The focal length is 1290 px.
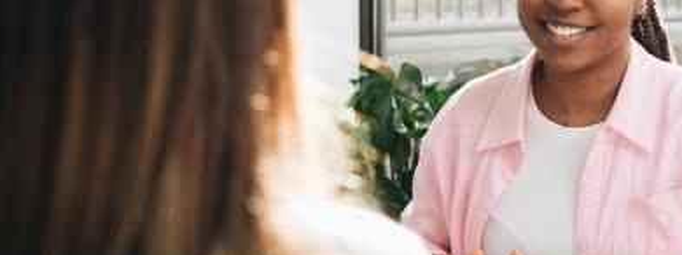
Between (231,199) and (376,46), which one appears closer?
(231,199)

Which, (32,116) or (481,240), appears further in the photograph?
(481,240)

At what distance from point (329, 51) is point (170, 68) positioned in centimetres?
15

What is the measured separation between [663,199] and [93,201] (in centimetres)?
114

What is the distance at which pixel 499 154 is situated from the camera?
173 centimetres

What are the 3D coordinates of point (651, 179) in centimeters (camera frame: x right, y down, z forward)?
(40, 7, 164)

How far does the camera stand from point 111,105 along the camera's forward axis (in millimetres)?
598

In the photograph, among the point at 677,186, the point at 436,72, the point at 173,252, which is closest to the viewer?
the point at 173,252

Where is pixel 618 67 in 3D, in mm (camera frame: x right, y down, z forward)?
(376, -82, 1743)

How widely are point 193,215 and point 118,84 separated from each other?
0.23ft

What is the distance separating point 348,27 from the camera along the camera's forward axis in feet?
11.6

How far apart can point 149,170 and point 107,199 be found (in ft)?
0.08

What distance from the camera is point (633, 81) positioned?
1.69 meters

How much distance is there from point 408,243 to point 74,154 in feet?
0.57

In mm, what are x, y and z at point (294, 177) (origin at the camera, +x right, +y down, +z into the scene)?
(-23, 25, 644)

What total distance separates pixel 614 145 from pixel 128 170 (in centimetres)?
114

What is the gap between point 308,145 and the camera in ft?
2.19

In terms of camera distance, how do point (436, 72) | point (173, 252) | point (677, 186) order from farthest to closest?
point (436, 72) > point (677, 186) > point (173, 252)

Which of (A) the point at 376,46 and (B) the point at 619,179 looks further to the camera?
(A) the point at 376,46

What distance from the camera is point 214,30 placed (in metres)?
0.61

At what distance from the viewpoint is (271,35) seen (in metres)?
0.65

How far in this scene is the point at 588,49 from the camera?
173cm

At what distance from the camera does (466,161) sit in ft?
5.82
